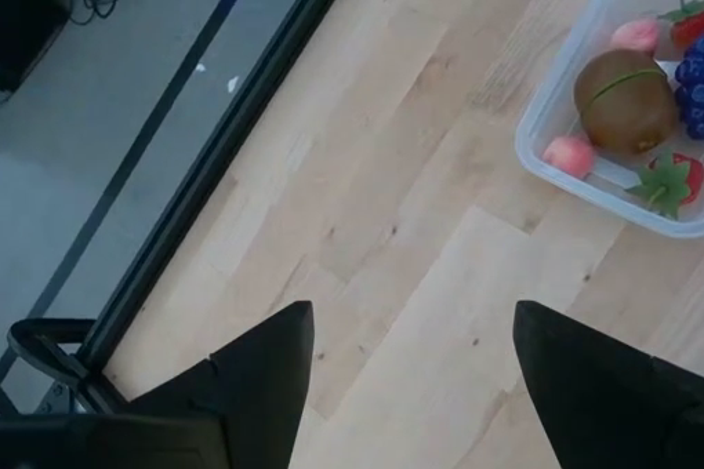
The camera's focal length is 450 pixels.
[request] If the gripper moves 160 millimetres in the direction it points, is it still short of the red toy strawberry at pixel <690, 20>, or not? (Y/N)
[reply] Y
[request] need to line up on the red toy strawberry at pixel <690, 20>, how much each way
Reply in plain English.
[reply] 183 millimetres to the right and 94 millimetres up, roughly.
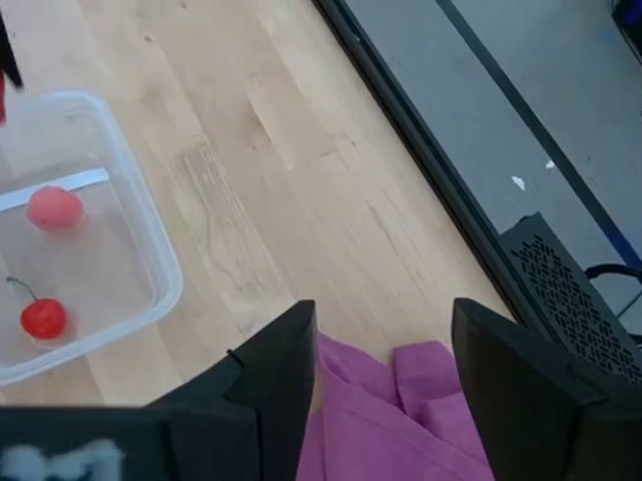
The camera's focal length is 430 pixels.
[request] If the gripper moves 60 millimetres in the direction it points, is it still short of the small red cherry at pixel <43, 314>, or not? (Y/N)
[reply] Y
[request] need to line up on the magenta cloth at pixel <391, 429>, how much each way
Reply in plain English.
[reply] 20 millimetres to the right and 150 millimetres down, roughly.
